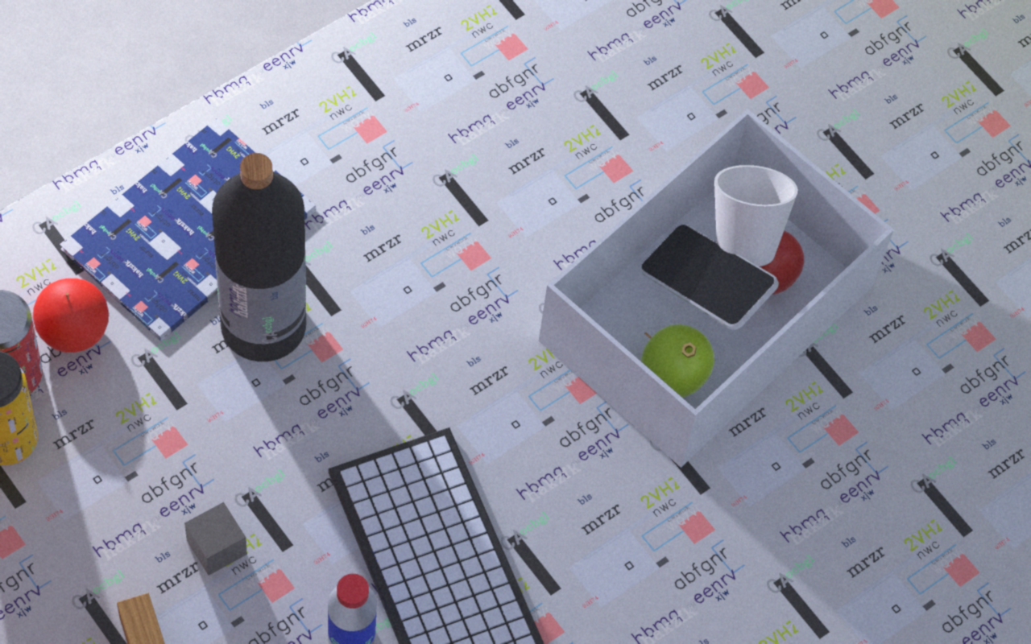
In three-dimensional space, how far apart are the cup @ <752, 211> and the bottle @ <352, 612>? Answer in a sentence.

The distance from the cup @ <752, 211> to the bottle @ <352, 612> is 0.57 m.

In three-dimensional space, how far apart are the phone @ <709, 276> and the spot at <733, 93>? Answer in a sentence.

The distance from the phone @ <709, 276> to the spot at <733, 93> is 0.30 m.

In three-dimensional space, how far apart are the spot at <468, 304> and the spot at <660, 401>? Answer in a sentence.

The distance from the spot at <468, 304> to the spot at <660, 401> is 0.26 m.

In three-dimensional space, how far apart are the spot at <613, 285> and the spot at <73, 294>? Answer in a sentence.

The distance from the spot at <613, 285> to the spot at <73, 294> is 0.56 m.

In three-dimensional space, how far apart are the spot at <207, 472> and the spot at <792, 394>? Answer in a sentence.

The distance from the spot at <207, 472> to the spot at <792, 394> is 0.60 m.

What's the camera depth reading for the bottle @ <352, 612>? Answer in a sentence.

The bottle @ <352, 612> sits 2.47 m from the camera.

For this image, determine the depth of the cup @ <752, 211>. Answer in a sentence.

Along the camera's viewing axis, the cup @ <752, 211> is 2.63 m out.

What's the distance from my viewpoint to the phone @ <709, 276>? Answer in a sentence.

The distance from the camera to the phone @ <709, 276> comes out to 2.66 m.

